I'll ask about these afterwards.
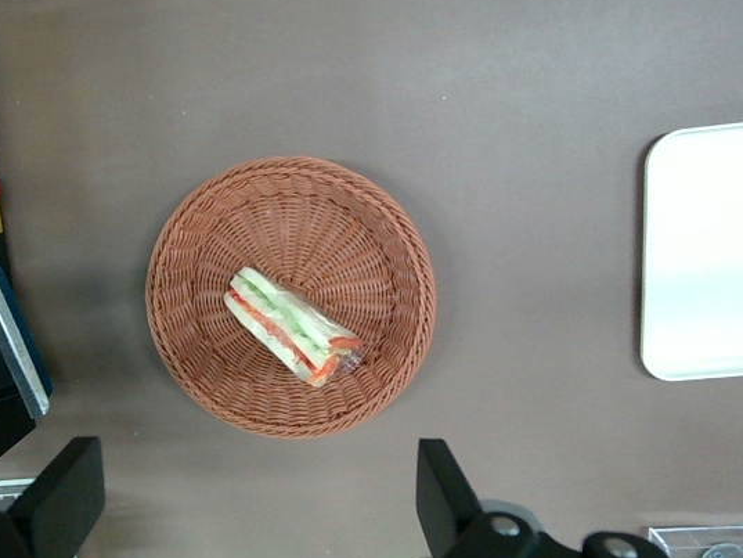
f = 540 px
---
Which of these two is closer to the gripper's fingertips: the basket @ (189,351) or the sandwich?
the sandwich
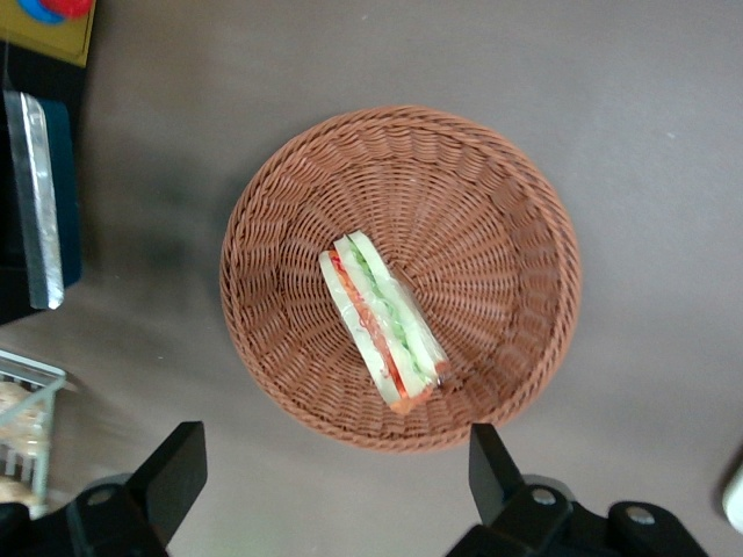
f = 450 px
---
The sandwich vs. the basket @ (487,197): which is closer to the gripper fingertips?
the sandwich
